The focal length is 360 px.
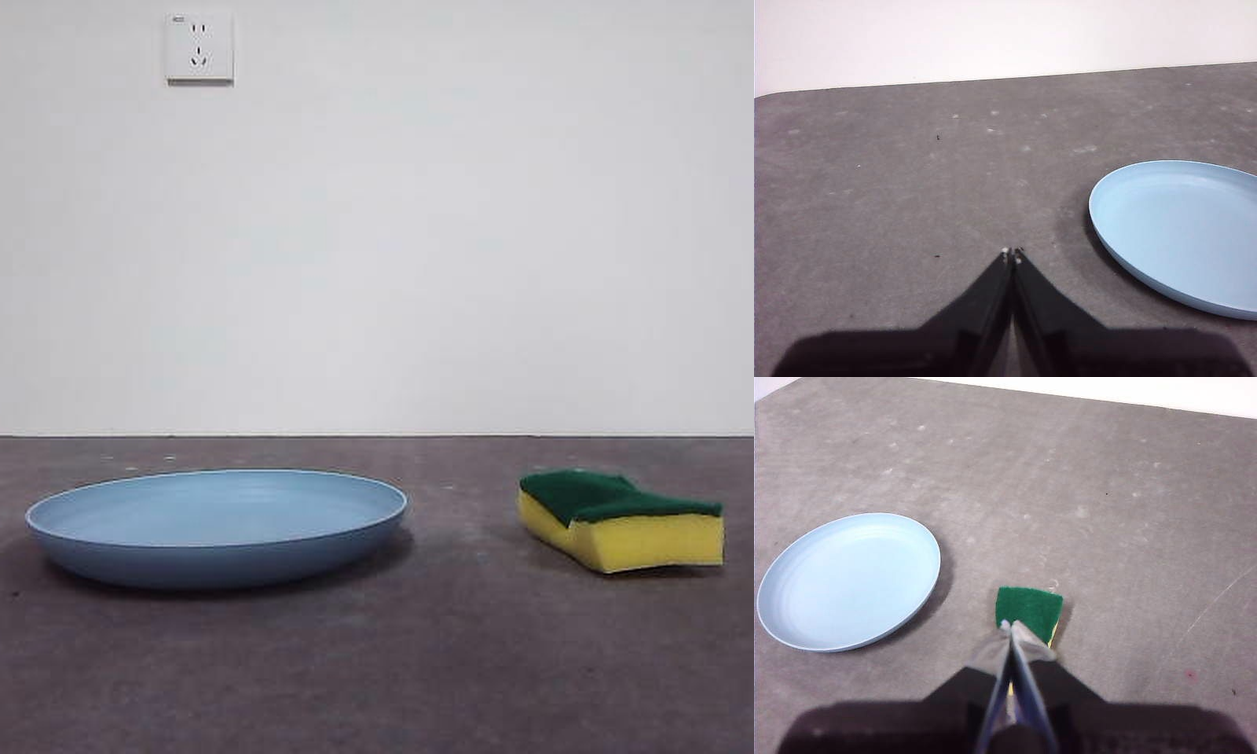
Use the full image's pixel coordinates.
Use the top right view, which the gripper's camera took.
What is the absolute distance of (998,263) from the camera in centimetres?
11.6

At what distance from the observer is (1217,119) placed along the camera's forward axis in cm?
55.2

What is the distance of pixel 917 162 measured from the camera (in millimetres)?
441

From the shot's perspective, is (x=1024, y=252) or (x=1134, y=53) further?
(x=1134, y=53)

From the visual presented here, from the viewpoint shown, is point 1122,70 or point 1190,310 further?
point 1122,70

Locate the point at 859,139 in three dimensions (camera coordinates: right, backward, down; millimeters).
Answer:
(-211, -499, -69)

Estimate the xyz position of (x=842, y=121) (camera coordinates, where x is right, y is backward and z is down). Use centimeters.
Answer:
(-26.0, -55.3, -10.5)

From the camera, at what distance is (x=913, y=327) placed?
0.794ft

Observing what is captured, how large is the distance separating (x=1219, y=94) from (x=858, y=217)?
641 millimetres

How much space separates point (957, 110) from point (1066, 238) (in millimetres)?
357

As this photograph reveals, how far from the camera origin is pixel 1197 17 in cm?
76.5

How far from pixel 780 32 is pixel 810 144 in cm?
29.5

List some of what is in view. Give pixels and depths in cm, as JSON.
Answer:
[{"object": "plate", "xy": [1182, 231], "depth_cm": 32.0}]

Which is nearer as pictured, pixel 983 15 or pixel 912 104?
pixel 912 104

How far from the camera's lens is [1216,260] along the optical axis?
290 millimetres

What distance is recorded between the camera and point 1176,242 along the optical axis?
12.11 inches

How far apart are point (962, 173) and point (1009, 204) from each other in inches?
3.34

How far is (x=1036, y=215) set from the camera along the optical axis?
0.347 m
